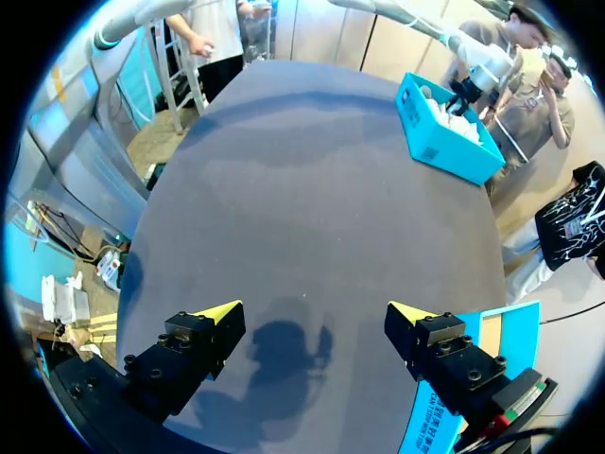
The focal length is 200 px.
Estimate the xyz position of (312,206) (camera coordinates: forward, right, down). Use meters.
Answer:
(0.383, -0.007, -0.050)

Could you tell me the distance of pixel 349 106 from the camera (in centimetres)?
54.1

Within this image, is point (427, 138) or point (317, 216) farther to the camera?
point (427, 138)

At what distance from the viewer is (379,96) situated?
1.992 feet

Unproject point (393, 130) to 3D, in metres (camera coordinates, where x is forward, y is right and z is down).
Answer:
(0.522, 0.240, -0.316)

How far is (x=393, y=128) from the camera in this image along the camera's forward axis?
52.6 cm

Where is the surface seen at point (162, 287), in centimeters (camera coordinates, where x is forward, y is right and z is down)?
(28.5, -29.2, 10.3)

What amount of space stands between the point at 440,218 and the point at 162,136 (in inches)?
90.47

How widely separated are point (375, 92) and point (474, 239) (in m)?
0.637

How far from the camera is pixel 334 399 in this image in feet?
0.826

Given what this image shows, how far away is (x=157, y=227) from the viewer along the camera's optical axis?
326 millimetres

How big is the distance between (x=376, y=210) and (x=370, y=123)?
1.004ft

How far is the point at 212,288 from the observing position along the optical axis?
0.302 metres

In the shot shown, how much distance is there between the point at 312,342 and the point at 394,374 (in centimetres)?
17.0

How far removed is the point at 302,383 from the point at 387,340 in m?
0.165

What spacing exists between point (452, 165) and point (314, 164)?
0.402 metres

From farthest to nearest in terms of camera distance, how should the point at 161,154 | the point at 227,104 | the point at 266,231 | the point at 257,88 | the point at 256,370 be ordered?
1. the point at 161,154
2. the point at 257,88
3. the point at 227,104
4. the point at 266,231
5. the point at 256,370

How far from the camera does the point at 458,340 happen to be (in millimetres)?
63

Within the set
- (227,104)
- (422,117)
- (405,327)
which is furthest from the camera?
(227,104)

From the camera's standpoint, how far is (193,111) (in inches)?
60.66

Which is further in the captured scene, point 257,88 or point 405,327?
point 257,88

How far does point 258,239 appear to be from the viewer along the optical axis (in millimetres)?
346

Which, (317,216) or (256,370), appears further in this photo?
(317,216)
